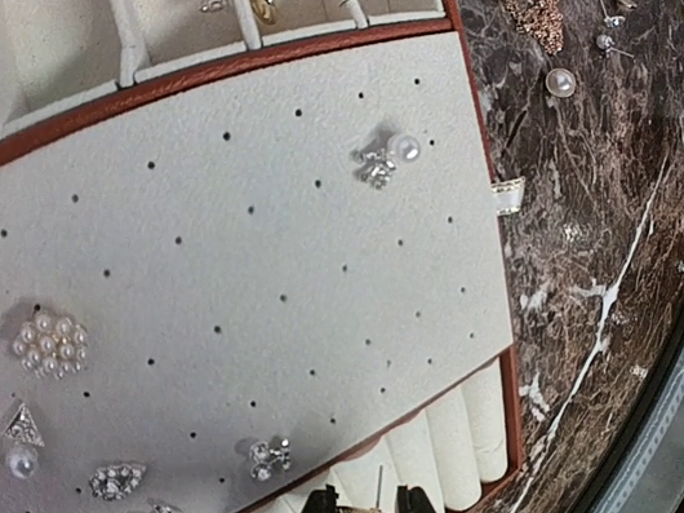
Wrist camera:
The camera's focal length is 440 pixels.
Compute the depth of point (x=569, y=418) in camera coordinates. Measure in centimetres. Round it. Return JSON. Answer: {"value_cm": 20}
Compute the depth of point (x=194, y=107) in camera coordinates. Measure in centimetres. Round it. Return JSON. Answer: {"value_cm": 7}
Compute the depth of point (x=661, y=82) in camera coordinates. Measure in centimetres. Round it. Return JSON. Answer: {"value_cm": 20}
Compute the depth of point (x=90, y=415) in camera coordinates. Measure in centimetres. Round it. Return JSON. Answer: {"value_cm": 7}
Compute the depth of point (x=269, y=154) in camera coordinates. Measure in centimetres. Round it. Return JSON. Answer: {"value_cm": 8}
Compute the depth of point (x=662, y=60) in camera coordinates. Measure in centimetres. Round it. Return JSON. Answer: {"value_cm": 20}
